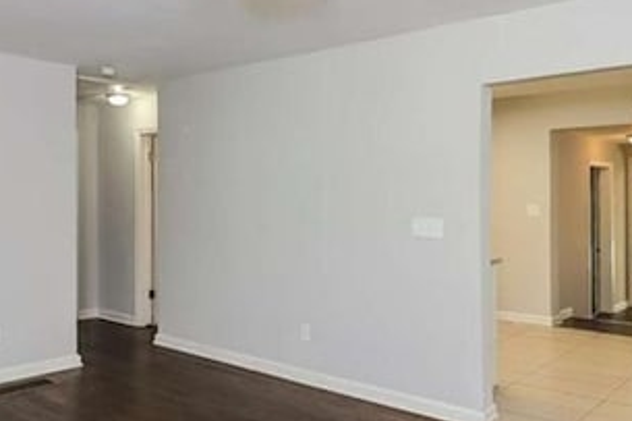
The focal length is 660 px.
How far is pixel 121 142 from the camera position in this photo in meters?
7.47

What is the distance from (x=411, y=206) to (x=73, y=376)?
2993 millimetres

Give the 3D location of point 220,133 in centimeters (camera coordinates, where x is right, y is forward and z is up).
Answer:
(-83, 573, 67)

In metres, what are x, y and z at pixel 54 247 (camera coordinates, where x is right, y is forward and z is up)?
(-2.15, 5.41, -0.30)

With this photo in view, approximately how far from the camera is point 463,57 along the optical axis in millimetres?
4190

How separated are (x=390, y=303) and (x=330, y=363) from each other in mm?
729

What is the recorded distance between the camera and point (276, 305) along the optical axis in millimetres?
5325

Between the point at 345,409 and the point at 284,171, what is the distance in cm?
187

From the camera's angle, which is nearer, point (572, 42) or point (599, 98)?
point (572, 42)

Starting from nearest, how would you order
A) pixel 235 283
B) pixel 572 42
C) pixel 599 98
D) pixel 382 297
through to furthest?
pixel 572 42 → pixel 382 297 → pixel 235 283 → pixel 599 98

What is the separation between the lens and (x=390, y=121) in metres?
4.59

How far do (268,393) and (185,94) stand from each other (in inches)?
110

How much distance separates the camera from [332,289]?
16.2 ft

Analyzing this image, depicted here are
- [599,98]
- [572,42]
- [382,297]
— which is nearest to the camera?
[572,42]

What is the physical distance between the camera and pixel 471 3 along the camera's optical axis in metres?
3.73

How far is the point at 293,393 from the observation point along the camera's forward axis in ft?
16.0

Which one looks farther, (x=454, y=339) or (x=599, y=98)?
(x=599, y=98)

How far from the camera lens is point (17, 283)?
517 centimetres

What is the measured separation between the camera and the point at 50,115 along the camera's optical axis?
5334mm

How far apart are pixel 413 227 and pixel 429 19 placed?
136cm

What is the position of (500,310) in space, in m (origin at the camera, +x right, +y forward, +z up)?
(2.10, 7.59, -1.13)

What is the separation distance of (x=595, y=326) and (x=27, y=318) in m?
5.67
